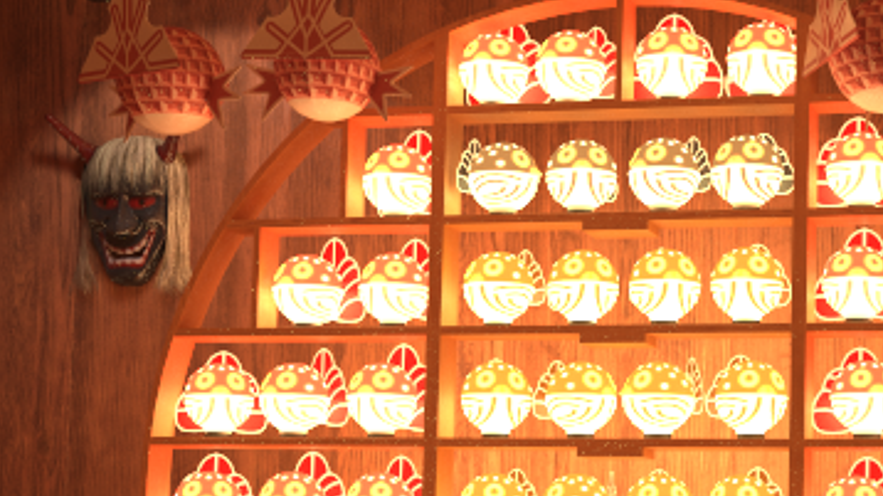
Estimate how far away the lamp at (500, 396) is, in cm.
430.5
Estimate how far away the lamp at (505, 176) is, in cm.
435.2
